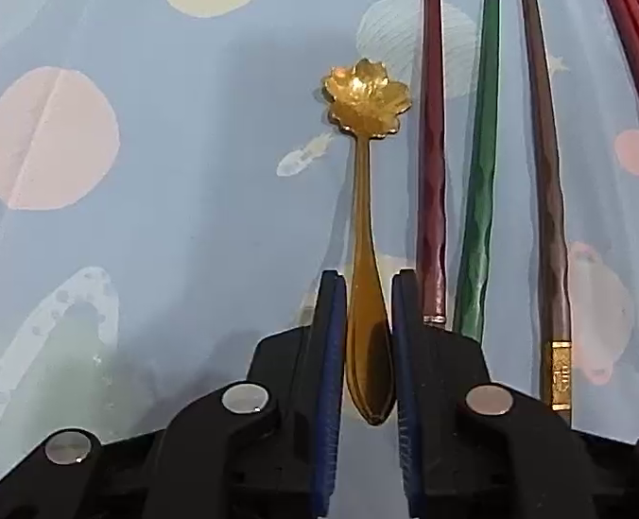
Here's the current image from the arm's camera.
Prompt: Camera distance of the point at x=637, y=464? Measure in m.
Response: about 0.066 m

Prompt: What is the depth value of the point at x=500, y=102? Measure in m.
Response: about 0.186 m

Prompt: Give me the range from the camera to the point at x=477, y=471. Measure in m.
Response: about 0.073 m

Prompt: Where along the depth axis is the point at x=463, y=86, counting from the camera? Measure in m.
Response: about 0.187 m

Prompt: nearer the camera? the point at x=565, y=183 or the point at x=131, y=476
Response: the point at x=131, y=476

